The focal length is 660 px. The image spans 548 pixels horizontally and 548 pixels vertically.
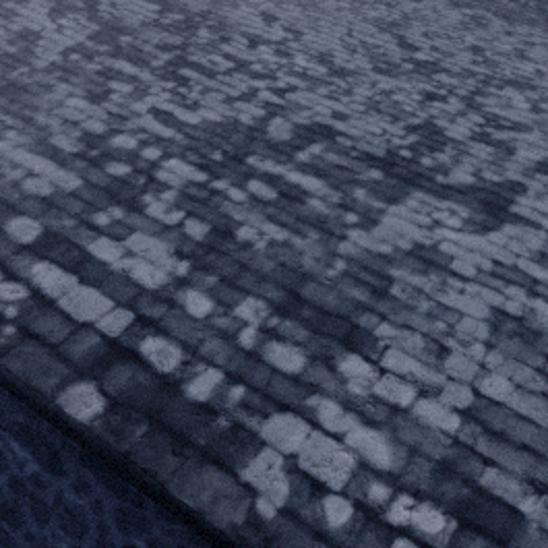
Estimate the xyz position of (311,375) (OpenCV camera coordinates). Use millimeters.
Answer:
(285, 758, 4979)

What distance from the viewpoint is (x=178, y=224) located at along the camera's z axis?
6.02 m

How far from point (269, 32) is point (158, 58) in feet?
5.18

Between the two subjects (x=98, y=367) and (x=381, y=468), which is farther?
(x=98, y=367)

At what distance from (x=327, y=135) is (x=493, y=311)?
2.74m

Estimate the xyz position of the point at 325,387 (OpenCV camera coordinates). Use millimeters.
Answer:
(388, 840, 4911)

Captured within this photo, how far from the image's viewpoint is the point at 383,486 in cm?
441

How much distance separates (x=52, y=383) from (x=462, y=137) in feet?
15.9

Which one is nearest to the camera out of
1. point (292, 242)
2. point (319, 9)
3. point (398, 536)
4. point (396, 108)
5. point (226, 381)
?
point (398, 536)

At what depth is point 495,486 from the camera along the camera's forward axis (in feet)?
14.5

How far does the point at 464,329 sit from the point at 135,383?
2595 mm

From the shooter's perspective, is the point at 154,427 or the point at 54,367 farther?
the point at 54,367

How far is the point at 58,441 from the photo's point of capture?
5.00m

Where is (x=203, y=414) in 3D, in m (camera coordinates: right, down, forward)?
(-0.50, 1.00, 4.75)

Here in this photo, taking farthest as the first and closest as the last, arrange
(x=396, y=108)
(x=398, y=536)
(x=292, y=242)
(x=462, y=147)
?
(x=396, y=108)
(x=462, y=147)
(x=292, y=242)
(x=398, y=536)

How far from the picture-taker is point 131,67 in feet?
26.1

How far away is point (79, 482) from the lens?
4911 millimetres

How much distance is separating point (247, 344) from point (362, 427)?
3.60 ft

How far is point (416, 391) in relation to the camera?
16.0 feet

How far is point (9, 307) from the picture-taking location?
17.6ft

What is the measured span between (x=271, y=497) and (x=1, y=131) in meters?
4.85

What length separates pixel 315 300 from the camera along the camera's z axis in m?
5.45

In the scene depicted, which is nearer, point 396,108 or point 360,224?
point 360,224
